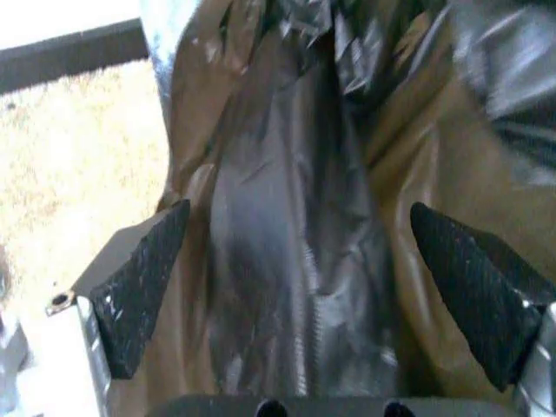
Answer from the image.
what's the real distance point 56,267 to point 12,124 15.9 cm
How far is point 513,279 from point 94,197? 42.3 cm
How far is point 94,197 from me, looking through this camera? 36.6 cm
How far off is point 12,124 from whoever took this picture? 36.6 cm
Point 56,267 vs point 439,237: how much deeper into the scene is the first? 24.2 cm
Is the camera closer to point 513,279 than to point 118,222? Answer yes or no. Yes
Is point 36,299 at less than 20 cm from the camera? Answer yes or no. No
